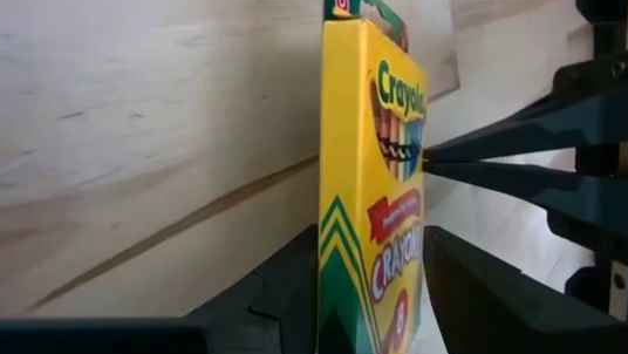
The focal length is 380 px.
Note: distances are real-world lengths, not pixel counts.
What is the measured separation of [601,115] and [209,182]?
0.13 meters

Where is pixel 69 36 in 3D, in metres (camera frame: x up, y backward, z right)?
(0.026, -0.072, -0.045)

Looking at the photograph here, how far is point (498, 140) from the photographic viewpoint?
129mm

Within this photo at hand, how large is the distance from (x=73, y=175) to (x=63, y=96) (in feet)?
0.05

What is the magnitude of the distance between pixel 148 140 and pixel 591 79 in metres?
0.15

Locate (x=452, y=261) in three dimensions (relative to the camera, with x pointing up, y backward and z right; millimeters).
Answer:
(-19, -82, 31)

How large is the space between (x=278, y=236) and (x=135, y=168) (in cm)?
4.2

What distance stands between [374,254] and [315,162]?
0.04 meters

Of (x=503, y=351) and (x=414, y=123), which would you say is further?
(x=414, y=123)

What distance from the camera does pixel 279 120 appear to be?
0.345 ft

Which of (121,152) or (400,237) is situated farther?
(400,237)

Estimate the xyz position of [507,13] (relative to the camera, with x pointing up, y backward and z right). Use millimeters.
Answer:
(92, -204, 109)

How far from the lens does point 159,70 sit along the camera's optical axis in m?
0.08

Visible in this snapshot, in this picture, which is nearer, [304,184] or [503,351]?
[503,351]

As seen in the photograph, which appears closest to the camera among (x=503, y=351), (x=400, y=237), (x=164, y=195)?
(x=503, y=351)

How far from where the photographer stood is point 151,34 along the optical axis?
81mm

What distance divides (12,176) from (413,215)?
0.319 feet

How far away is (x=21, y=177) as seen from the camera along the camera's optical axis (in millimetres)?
69

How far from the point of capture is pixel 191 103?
0.09m

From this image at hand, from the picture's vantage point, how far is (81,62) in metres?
0.07

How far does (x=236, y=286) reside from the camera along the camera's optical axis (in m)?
0.07

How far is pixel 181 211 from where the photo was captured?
0.09 metres

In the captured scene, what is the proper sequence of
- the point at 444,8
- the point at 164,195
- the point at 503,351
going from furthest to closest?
the point at 444,8, the point at 164,195, the point at 503,351
